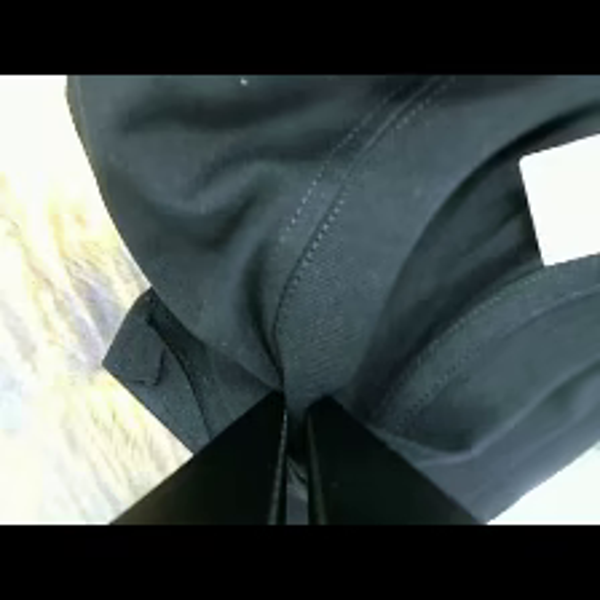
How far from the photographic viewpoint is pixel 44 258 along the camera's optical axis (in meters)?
0.255

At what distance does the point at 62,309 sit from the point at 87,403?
0.132 feet

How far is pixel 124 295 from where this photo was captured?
256 millimetres

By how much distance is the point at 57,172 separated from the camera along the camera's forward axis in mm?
247

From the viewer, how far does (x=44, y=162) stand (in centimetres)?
24.7

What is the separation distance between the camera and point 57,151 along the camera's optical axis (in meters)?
0.245

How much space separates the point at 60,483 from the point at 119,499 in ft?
0.086

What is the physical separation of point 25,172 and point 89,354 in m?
0.076

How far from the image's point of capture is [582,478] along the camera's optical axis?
25.7 cm

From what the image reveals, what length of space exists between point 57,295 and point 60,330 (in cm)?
1.4

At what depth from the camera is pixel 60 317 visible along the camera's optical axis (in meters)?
0.259

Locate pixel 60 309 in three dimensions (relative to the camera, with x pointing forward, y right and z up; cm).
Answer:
(25.9, -8.9, 0.0)

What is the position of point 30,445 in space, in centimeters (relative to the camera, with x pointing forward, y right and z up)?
(27.1, -10.6, -5.8)

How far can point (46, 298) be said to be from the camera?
0.258 meters

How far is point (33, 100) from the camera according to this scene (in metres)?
0.242

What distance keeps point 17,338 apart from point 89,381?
34 mm

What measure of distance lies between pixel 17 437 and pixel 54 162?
11.6 cm

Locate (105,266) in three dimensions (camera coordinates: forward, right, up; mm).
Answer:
(254, -69, 17)
